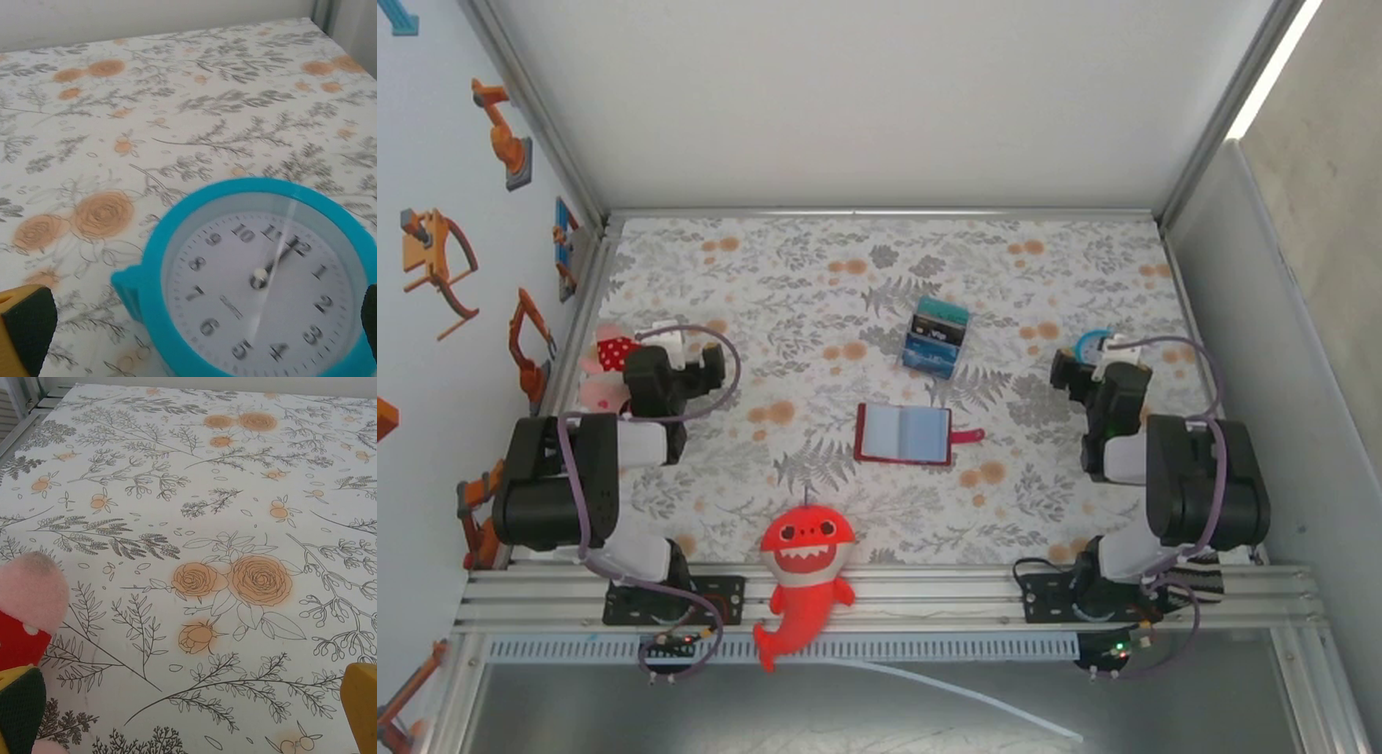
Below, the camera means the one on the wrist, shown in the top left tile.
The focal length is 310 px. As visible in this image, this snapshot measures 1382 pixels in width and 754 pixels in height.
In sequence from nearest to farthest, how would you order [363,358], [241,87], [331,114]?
[363,358], [331,114], [241,87]

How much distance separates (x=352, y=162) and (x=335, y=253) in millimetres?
108

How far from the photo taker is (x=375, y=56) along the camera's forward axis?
0.396 meters

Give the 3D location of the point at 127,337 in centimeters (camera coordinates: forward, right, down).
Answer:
(15.4, -3.0, 7.3)

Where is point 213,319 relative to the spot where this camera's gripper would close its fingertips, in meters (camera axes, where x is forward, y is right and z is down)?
(0.036, 0.004, 0.021)

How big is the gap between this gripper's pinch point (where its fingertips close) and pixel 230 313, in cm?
4.3

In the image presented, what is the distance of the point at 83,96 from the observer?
30.5cm

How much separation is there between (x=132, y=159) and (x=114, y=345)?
0.132m

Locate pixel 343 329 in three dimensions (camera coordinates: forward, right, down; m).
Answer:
(0.119, 0.062, 0.056)

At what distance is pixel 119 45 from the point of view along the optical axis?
379 mm

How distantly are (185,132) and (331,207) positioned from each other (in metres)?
0.144

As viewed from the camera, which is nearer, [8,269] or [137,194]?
[8,269]

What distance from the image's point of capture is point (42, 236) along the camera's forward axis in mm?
199

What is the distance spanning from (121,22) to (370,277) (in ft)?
1.451

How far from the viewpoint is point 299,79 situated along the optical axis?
301mm

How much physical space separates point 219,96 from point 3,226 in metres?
0.204

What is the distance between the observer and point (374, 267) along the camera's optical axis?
125 millimetres

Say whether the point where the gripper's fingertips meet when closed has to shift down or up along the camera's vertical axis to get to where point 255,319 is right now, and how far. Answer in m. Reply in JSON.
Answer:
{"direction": "down", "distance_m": 0.021}

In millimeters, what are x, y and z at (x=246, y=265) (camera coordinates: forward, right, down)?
(145, 27, 36)

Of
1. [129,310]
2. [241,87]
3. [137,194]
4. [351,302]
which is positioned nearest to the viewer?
[351,302]

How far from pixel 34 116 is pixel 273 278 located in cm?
25.6

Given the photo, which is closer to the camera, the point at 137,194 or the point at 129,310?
the point at 129,310

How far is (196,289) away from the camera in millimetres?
139

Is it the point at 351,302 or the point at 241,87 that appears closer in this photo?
the point at 351,302

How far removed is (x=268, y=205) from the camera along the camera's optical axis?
159mm

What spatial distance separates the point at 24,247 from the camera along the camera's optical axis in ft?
0.637

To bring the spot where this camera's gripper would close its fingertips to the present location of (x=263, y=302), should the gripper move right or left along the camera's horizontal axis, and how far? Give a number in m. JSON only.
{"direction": "right", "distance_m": 0.026}
